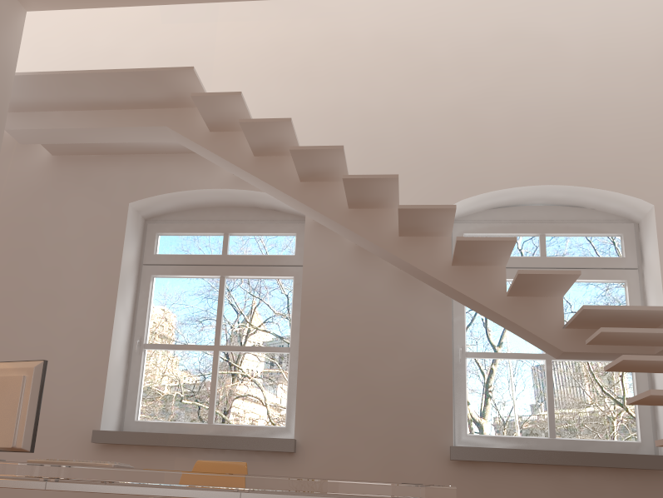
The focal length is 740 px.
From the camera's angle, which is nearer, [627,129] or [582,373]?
[627,129]

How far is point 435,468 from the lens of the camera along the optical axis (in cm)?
454

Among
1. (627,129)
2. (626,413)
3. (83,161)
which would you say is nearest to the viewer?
(627,129)

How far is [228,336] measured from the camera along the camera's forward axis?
709cm

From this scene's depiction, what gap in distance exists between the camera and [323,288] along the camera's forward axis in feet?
16.3

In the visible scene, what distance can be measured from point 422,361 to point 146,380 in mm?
3329

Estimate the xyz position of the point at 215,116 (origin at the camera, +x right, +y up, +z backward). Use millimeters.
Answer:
(-703, 806, -4464)

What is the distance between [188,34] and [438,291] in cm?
279

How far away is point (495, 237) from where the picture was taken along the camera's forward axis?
12.5 ft

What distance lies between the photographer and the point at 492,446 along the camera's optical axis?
486cm

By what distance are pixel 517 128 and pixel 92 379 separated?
3.39 m

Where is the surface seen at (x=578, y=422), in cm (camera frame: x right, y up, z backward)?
(216, -152, -655)

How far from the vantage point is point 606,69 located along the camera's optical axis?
5.27 m

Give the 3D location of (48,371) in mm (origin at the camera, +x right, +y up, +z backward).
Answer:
(-1943, -838, -4970)

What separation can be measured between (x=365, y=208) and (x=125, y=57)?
2561 mm

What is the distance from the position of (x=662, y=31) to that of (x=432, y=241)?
2.50m

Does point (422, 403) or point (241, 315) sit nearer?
point (422, 403)

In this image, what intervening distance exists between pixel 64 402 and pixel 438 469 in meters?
2.50

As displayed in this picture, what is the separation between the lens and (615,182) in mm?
5002

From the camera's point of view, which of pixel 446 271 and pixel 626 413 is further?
pixel 626 413

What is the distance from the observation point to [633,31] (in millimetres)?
5340

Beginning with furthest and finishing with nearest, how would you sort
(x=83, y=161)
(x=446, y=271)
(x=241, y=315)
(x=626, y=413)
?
(x=241, y=315), (x=626, y=413), (x=83, y=161), (x=446, y=271)

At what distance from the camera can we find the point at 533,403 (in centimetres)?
664
